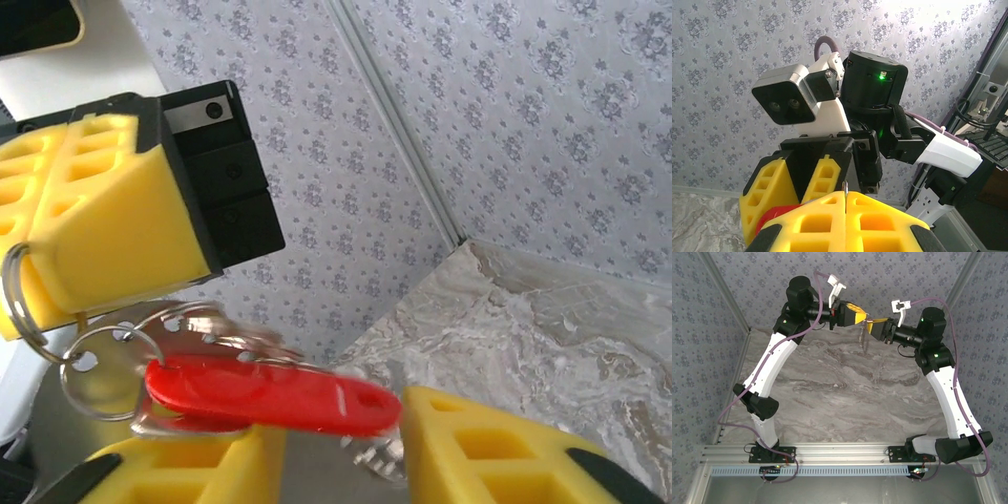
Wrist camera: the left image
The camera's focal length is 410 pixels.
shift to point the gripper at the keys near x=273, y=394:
left by 1.2 cm, up by 1.8 cm
